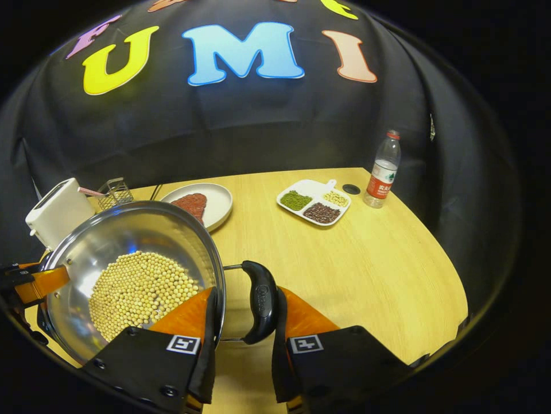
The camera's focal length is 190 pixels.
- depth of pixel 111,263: 6.8 in
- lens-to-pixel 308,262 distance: 12.5 in
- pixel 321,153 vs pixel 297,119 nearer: pixel 297,119
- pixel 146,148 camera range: 19.3 in
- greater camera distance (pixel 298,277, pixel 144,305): pixel 298,277
